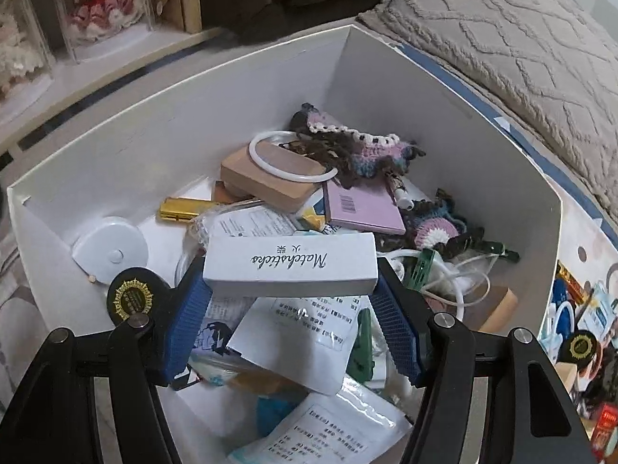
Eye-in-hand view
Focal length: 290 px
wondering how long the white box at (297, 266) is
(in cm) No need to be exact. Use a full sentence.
Measured end to end, the white box at (297, 266) is approximately 6 centimeters.

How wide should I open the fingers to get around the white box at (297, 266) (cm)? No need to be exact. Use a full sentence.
The width of the white box at (297, 266) is 2 centimeters.

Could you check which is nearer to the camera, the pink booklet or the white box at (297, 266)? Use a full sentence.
Between the pink booklet and the white box at (297, 266), the one that comes first in depth is the white box.

